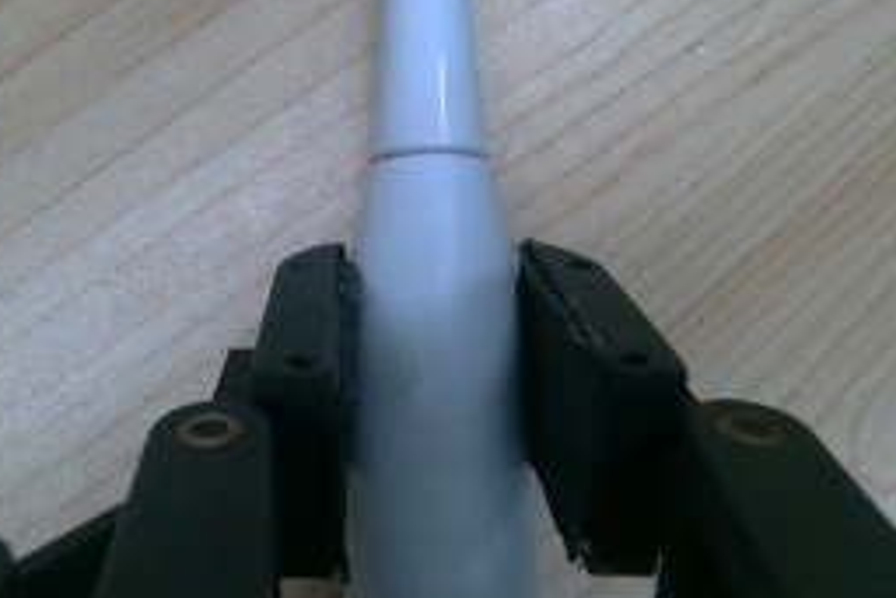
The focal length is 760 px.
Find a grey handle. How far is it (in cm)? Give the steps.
Location: (435, 354)
Edge pixels: (358, 265), (512, 265)
Span in the image = 512 - 358 = 154 px
Physical span: about 1.8 cm
Depth = focal length * physical span / span in the image = 760 * 1.8 / 154 = 8.9 cm
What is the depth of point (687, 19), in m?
0.12
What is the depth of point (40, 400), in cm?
10.9
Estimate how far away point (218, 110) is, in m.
0.11
